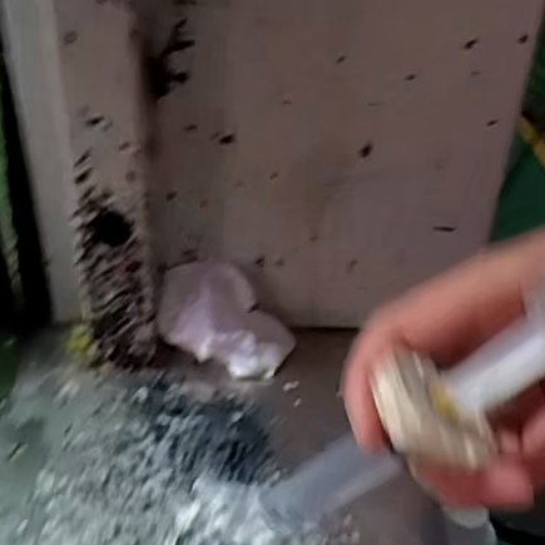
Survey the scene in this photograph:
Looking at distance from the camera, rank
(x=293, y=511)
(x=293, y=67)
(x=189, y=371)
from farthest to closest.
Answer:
(x=189, y=371), (x=293, y=67), (x=293, y=511)

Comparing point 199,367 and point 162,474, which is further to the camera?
point 199,367

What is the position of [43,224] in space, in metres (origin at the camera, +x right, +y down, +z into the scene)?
(-0.136, -0.028, 0.437)

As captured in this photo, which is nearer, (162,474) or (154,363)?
(162,474)

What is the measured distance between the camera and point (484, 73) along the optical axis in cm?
39.8

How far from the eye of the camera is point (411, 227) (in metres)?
0.446

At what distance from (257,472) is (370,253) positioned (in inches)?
6.00

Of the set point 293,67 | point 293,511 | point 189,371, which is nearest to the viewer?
point 293,511

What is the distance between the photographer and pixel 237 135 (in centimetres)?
41.3

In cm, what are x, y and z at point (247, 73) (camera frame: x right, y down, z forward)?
(-1.3, -10.2, 39.0)

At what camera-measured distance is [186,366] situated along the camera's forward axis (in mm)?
440

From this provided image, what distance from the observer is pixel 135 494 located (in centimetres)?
36.3

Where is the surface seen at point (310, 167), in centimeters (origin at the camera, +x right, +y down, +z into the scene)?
(2.1, -5.9, 42.7)

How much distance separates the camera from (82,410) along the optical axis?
1.356 ft

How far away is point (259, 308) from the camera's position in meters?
0.463

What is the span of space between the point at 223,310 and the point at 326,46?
162mm

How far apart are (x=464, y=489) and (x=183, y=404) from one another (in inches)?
8.61

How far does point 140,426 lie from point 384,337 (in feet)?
0.673

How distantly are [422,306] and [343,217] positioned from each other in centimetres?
20.5

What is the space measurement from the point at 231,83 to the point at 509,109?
0.148 meters

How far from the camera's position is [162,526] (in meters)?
0.347

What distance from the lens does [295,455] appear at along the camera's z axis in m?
0.391
